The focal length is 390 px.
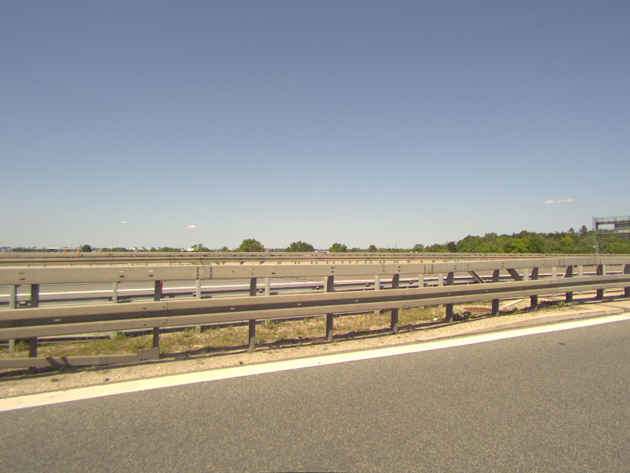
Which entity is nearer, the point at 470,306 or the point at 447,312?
the point at 447,312

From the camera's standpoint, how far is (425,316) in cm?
811

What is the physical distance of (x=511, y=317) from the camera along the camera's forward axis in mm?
7131

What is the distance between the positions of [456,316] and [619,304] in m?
4.12

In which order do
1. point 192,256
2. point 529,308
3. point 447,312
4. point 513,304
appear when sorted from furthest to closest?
point 192,256
point 513,304
point 529,308
point 447,312

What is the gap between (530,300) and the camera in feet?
28.6

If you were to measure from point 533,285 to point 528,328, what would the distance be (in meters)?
1.80

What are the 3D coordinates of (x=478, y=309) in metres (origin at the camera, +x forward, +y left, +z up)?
(8.67, -3.65, -1.57)

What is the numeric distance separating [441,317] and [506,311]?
4.14ft

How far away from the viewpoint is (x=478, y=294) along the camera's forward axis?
7.33 metres

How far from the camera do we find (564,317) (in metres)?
7.74

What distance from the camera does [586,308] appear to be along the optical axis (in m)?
8.23

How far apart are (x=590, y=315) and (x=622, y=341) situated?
1993 mm

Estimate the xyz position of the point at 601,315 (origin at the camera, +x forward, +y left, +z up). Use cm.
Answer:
(788, -579, -154)

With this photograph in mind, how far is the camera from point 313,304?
5753 mm

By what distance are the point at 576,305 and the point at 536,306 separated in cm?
107

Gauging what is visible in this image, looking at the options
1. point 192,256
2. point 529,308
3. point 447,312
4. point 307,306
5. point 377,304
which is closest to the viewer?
point 307,306

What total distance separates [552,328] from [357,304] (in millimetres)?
3607

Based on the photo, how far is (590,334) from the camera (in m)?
6.40

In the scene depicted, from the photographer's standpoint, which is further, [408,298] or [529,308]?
[529,308]

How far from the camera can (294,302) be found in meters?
5.68

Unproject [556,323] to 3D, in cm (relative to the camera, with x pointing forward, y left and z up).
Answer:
(718, -444, -154)

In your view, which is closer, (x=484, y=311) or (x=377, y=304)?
(x=377, y=304)
